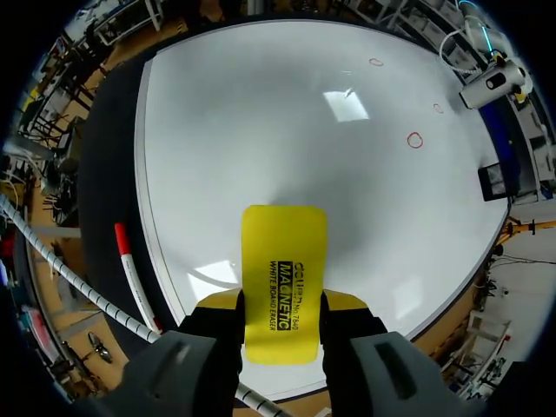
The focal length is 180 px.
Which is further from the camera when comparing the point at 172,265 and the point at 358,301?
the point at 172,265

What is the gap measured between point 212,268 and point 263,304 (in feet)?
0.295

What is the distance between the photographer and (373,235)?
0.575 feet

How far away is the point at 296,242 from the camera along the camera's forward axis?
93mm

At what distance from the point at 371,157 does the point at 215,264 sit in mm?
199

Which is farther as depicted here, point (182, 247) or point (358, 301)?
point (182, 247)

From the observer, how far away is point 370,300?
16.9 centimetres

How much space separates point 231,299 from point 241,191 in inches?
4.21

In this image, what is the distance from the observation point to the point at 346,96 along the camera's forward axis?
0.191m

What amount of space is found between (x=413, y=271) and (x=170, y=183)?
29.8cm

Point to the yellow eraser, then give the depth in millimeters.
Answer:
[284,261], 92 millimeters

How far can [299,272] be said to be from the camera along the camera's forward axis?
92 millimetres

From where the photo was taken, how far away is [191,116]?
17.1 centimetres

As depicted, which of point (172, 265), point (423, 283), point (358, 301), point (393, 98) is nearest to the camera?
point (358, 301)

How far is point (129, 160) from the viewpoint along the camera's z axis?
0.161m

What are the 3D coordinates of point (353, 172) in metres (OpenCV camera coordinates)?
(0.074, -0.042, 0.180)

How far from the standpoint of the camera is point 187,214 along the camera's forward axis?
16.2cm

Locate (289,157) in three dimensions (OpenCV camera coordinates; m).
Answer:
(0.007, -0.054, 0.175)
